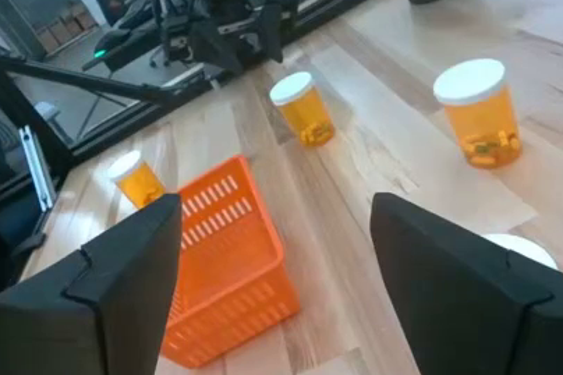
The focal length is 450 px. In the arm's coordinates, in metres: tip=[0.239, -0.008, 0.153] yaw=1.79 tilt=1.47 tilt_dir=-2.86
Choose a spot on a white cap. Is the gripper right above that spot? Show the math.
White cap: pixel (470, 81)
Where the gripper would land: below the image
Gap right in the image ≈ 0.109 m
Gap up in the image ≈ 0.192 m
Image right, in the arm's axes = (cos(yaw), sin(yaw)) = (cos(1.79), sin(1.79)) = (-0.217, 0.976)
Image up, in the arm's axes = (-sin(yaw), cos(yaw)) = (-0.976, -0.217)
Move = gap right × image right + gap up × image up = 0.109 × (-0.217, 0.976) + 0.192 × (-0.976, -0.217) = (-0.211, 0.065) m
Goal = tip + move = (0.239, -0.008) + (-0.211, 0.065) = (0.028, 0.057) m
Distance to move = √((-0.211)² + 0.065²) = 0.221 m
Lined up (within 0.02 m)? 0.221 ≥ 0.02, so no
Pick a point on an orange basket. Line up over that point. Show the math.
Orange basket: pixel (234, 292)
Where the gripper would land: below the image
Gap right in the image ≈ -0.076 m
Gap up in the image ≈ 0.108 m
Image right, in the arm's axes = (cos(yaw), sin(yaw)) = (cos(1.79), sin(1.79)) = (-0.217, 0.976)
Image up, in the arm's axes = (-sin(yaw), cos(yaw)) = (-0.976, -0.217)
Move = gap right × image right + gap up × image up = -0.076 × (-0.217, 0.976) + 0.108 × (-0.976, -0.217) = (-0.089, -0.098) m
Goal = tip + move = (0.239, -0.008) + (-0.089, -0.098) = (0.150, -0.106) m
Distance to move = √((-0.089)² + (-0.098)²) = 0.132 m
Lined up before moving (within 0.02 m)? 0.132 ≥ 0.02, so no
